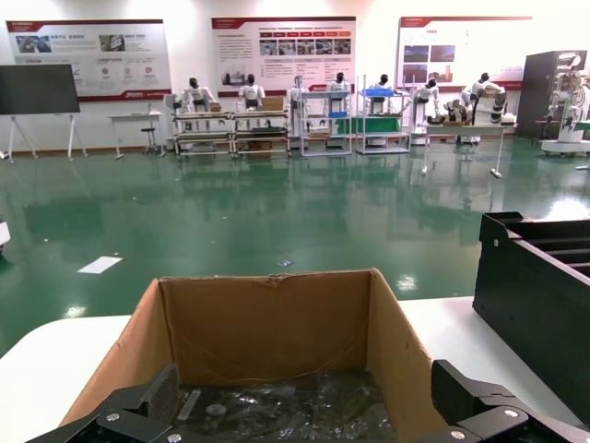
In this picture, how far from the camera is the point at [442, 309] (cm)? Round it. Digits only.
60

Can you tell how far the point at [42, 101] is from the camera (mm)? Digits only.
5766

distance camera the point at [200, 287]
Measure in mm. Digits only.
391

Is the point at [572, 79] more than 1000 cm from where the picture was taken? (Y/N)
N.

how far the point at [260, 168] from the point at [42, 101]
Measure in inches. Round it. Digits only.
147

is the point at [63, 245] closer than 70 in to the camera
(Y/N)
N.

